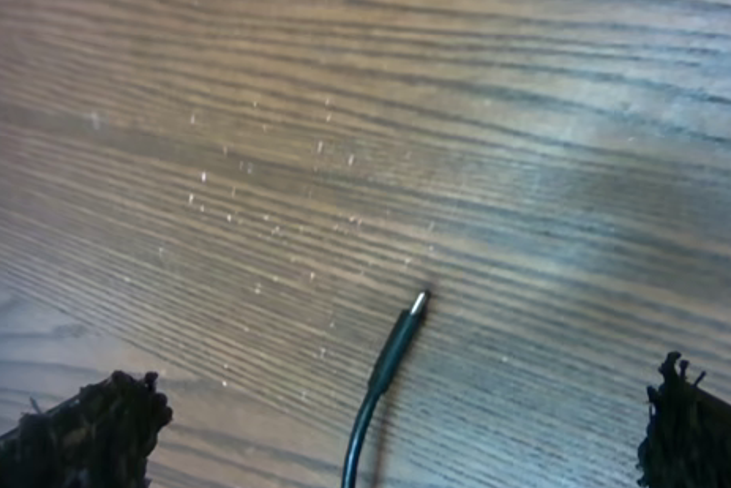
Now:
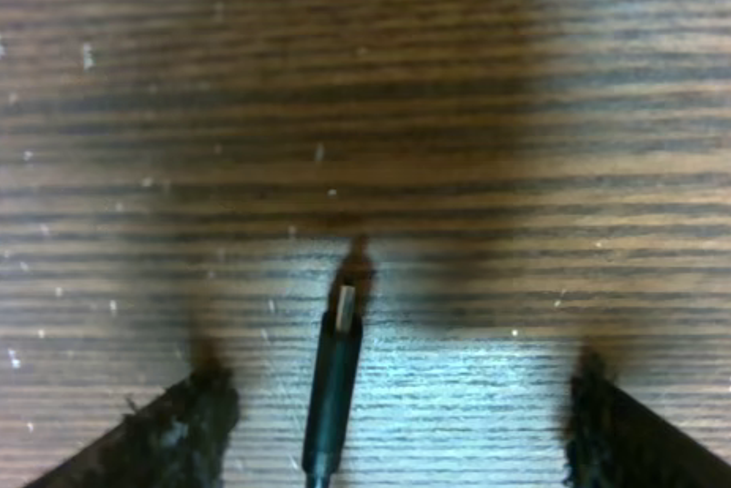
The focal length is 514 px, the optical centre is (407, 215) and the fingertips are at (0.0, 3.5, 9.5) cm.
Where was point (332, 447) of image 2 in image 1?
[386, 379]
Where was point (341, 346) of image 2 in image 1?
[411, 319]
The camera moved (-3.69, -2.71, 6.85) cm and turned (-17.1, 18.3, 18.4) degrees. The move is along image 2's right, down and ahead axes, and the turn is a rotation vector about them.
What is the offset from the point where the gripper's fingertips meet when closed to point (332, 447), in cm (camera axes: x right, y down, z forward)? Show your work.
Match in image 1: (386, 379)
Lens distortion: small
Corrected for the turn = (386, 379) rotated by (17.1, -18.3, -18.4) degrees = (251, 251)
Disparity in y = 251 - 447 = -196 px
Pixels from centre = 251 - 215 = 36 px
Depth = (focal length * move down - pixels from centre * move ahead) / disparity = (514 * (-2.71) - 36 * 6.85) / (-196) = (-1392.94 - 246.6) / (-196) = -1639.54 / (-196) = 8.4 cm
Right of the camera = (x - centre x) * depth / focal length = (332 - 407) * 8.4 / 514 = -1.2 cm
Down from the camera = (y - centre y) * depth / focal length = (447 - 215) * 8.4 / 514 = 3.8 cm
Offset = (right, down, depth) - fingertips = (-1.2, 3.8, 8.4) - (0.0, 3.5, 9.5) = (-1.2, 0.3, -1.1) cm
If I closed now, would that point be between the fingertips? yes
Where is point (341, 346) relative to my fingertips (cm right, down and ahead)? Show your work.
Match in image 1: (411, 319)
Lens distortion: small
Corrected for the turn = (411, 319) rotated by (17.1, -18.3, -18.4) degrees = (254, 187)
Disparity in y = 187 - 346 = -159 px
Pixels from centre = 187 - 215 = -28 px
Depth = (focal length * move down - pixels from centre * move ahead) / disparity = (514 * (-2.71) - (-28) * 6.85) / (-159) = (-1392.94 - (-191.8)) / (-159) = -1201.14 / (-159) = 7.6 cm
Right of the camera = (x - centre x) * depth / focal length = (341 - 407) * 7.6 / 514 = -1.0 cm
Down from the camera = (y - centre y) * depth / focal length = (346 - 215) * 7.6 / 514 = 1.9 cm
Offset = (right, down, depth) - fingertips = (-1.0, 1.9, 7.6) - (0.0, 3.5, 9.5) = (-1.0, -1.6, -1.9) cm
If I closed now, would that point be between the fingertips? no
